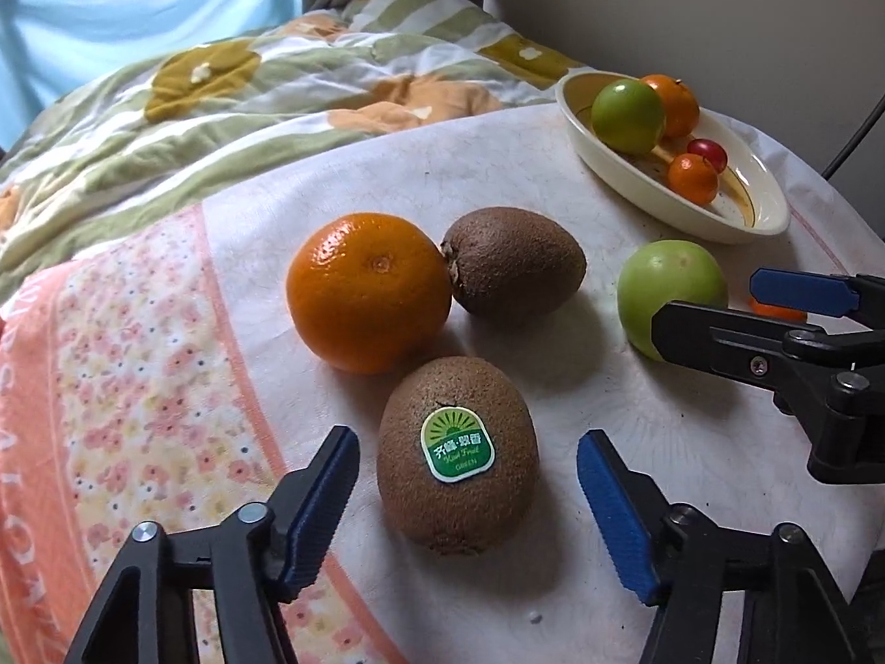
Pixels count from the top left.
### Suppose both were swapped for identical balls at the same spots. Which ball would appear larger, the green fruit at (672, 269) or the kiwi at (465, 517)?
the kiwi

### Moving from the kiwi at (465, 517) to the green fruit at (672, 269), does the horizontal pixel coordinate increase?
yes

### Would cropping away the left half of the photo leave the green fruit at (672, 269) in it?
yes

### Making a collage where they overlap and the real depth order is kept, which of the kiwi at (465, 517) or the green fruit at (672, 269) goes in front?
the kiwi

